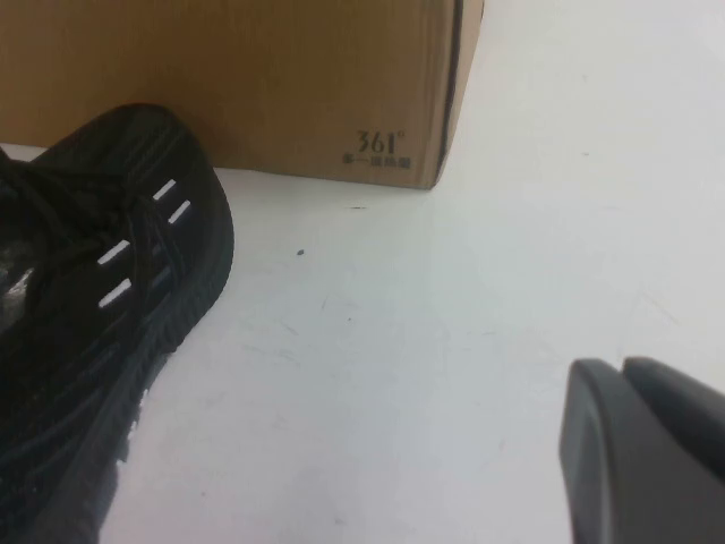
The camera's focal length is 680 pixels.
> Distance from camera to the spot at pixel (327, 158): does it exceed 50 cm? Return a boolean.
false
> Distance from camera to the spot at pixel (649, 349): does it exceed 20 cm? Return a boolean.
true
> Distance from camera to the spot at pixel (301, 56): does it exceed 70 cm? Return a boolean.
false
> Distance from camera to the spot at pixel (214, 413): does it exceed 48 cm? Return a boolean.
false
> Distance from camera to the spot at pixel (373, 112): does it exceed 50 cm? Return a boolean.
false
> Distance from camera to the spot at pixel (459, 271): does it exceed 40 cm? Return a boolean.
false
